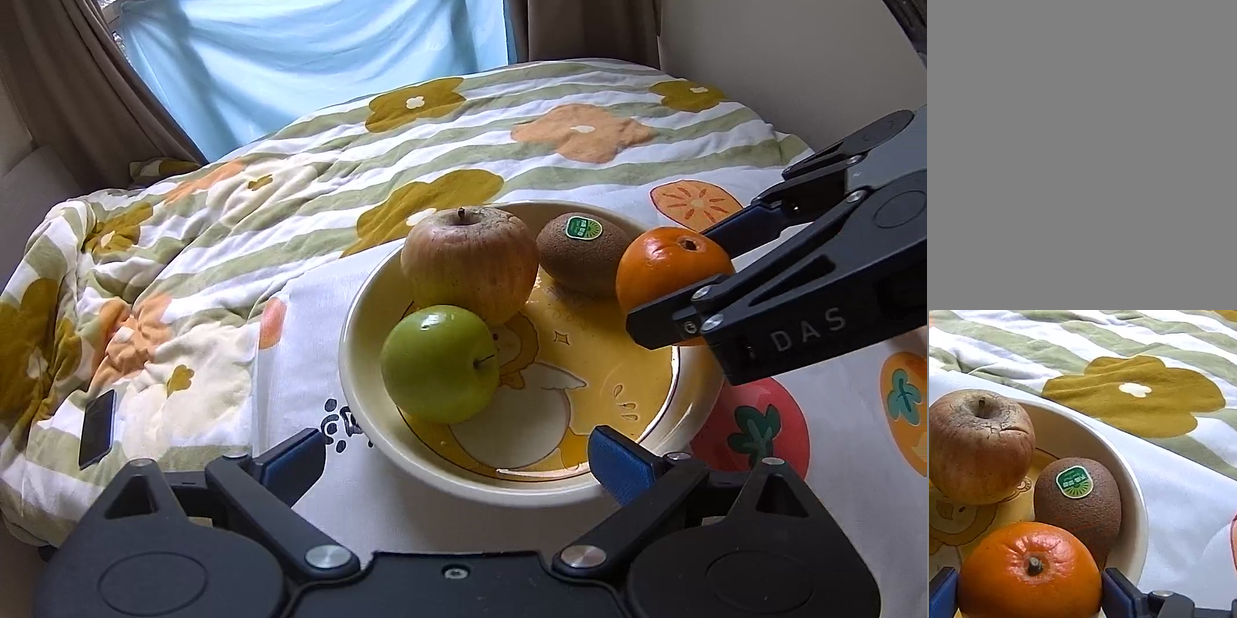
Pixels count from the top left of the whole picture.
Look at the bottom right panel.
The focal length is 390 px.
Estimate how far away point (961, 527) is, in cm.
24.0
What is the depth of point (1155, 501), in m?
0.25
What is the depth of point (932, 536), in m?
0.24
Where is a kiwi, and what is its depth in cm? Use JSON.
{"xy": [1078, 501], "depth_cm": 20.5}
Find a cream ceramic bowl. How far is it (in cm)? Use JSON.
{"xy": [1132, 496], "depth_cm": 21.4}
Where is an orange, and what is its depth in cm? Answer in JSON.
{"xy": [1030, 589], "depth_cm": 12.0}
